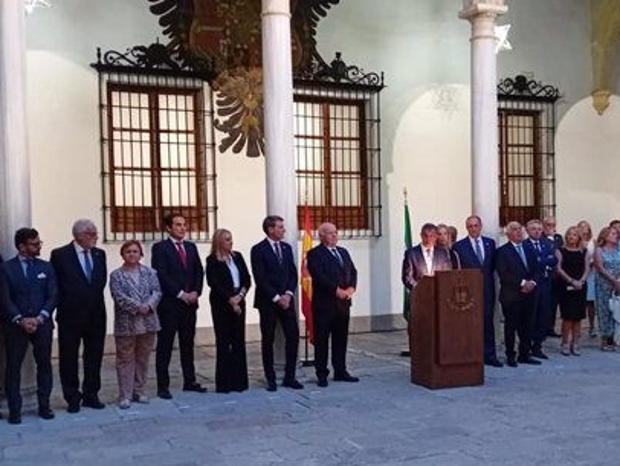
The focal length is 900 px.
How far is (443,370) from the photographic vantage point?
808 centimetres

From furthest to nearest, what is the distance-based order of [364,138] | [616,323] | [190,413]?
[364,138], [616,323], [190,413]

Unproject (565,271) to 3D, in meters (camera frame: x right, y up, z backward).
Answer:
(2.88, -0.43, -9.98)

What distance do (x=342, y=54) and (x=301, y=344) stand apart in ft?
14.0

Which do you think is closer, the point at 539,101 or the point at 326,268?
the point at 326,268

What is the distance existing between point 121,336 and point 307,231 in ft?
9.02

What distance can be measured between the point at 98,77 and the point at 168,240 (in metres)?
3.97

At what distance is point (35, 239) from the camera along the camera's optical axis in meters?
7.29

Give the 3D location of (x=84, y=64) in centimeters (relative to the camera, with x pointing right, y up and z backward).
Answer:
(-276, 206, -1131)

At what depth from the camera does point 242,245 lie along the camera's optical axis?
12090 millimetres

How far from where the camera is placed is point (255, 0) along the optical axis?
479 inches

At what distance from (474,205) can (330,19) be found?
3820 millimetres

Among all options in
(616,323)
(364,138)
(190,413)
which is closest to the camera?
(190,413)

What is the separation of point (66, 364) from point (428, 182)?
7.14 m

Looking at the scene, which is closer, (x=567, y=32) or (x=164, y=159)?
(x=164, y=159)

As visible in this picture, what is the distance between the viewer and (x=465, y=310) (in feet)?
26.6

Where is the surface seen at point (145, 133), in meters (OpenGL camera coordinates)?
(-2.08, 1.26, -11.63)

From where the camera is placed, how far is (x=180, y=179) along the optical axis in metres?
11.8

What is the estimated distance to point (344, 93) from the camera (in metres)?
12.7

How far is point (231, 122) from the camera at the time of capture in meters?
12.0

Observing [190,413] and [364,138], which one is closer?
[190,413]

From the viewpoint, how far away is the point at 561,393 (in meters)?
7.73

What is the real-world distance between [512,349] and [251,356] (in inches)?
124
